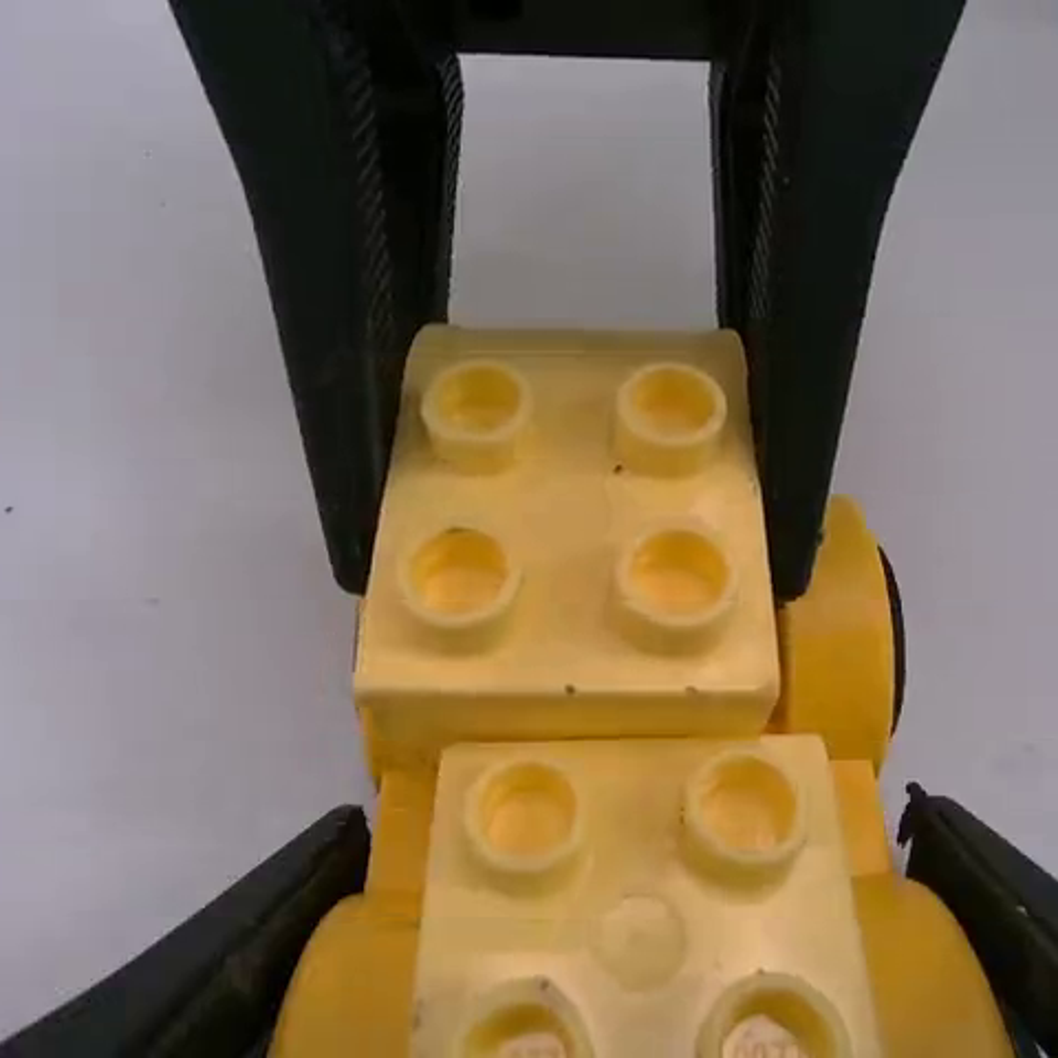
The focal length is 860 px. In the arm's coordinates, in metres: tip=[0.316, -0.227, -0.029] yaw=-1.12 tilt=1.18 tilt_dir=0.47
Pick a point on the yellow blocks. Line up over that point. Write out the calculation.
Yellow blocks: at (642, 937)
Going straight down, the gripper lands at: (642, 849)
Gap right in the picture ≈ 0.001 m
Gap up in the picture ≈ -0.018 m
Picture right, in the arm's axes = (cos(yaw), sin(yaw)) = (cos(-1.12), sin(-1.12)) = (0.436, -0.900)
Picture up, in the arm's axes = (-sin(yaw), cos(yaw)) = (0.900, 0.436)
Move = gap right * picture right + gap up * picture up = 0.001 * (0.436, -0.900) + (-0.018) * (0.900, 0.436) = (-0.016, -0.009) m
Goal = tip + move = (0.316, -0.227) + (-0.016, -0.009) = (0.300, -0.236) m
Distance to move = sqrt((-0.016)^2 + (-0.009)^2) = 0.018 m
Already lined up (within 0.02 m)? 0.018 < 0.02, so yes
